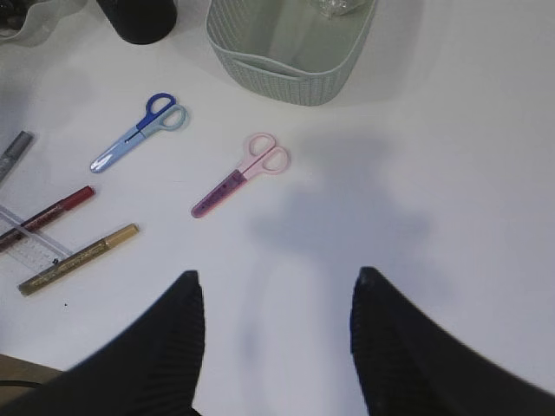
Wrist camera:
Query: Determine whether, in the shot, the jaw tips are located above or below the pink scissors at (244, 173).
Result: below
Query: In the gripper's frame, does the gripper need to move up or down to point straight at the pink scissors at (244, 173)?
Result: down
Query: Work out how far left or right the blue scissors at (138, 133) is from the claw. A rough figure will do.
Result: left 6 inches
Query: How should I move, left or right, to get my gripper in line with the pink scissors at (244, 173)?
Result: left
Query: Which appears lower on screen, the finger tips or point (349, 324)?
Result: point (349, 324)
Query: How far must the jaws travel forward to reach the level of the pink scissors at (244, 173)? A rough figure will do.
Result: 13 inches
